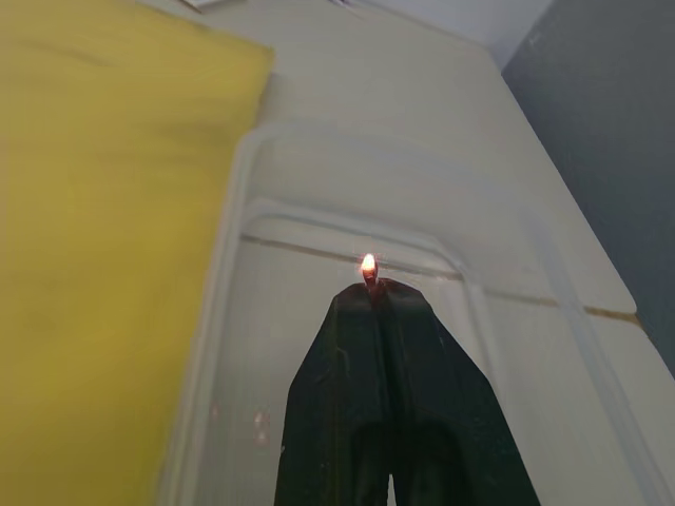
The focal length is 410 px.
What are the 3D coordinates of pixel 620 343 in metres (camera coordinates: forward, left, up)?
(0.233, -0.162, -0.055)

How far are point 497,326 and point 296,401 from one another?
0.520ft

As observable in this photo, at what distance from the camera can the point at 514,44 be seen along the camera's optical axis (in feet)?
1.61

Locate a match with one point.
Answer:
[368, 273]

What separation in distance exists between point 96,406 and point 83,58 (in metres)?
0.18

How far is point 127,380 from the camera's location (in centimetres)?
12.2

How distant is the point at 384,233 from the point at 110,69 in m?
0.16

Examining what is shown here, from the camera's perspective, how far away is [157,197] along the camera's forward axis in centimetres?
16.7

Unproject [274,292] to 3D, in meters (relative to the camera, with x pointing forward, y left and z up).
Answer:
(0.164, 0.026, -0.018)

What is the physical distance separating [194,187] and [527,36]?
1.553ft

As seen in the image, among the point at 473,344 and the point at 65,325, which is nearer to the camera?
the point at 65,325

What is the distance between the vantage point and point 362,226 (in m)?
0.21

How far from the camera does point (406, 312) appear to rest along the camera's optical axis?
7.7 centimetres

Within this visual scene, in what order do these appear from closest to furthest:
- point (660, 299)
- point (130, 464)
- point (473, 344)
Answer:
point (130, 464), point (473, 344), point (660, 299)

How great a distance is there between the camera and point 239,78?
9.40 inches

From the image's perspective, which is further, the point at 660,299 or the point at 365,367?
the point at 660,299

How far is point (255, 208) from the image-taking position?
18.8 cm

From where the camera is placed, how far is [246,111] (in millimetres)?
222
